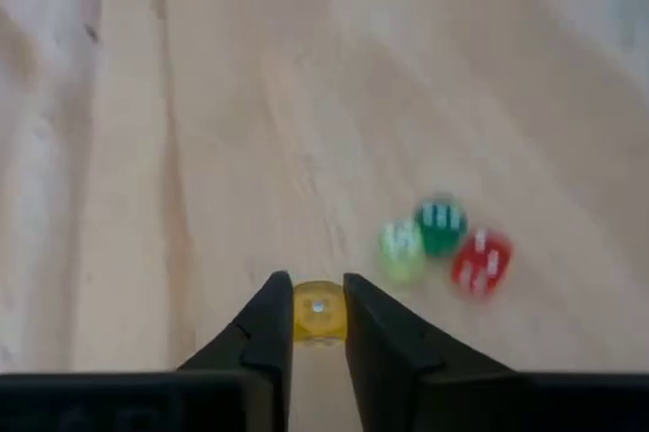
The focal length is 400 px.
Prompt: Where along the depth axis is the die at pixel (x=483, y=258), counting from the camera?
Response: 125 mm.

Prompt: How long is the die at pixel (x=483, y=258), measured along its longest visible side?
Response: 20 mm.

